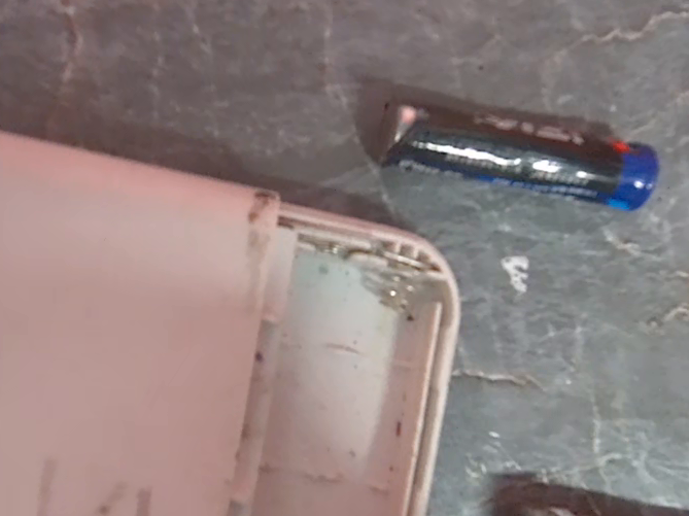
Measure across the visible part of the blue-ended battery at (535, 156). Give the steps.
Physical span ≈ 4.2 cm
Endpoints: (390, 129), (656, 179)
Apparent span = √((656 − 390)² + (179 − 129)²) = 271 px
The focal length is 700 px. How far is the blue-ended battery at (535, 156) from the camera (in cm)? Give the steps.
Distance from the camera = focal length × physical span / apparent span = 700 × 4.2 / 271 = 10.8 cm
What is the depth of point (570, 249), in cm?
11.4
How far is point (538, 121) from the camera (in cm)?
11.3
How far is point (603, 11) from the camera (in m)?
0.115
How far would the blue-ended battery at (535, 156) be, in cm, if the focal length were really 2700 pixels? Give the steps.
Distance from the camera = focal length × physical span / apparent span = 2700 × 4.2 / 271 = 41.8 cm
